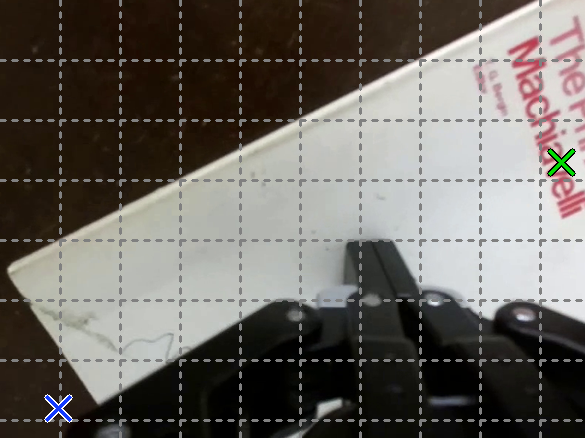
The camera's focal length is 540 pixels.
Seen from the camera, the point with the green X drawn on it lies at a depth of 175 millimeters.
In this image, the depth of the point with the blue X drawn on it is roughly 183 millimeters.
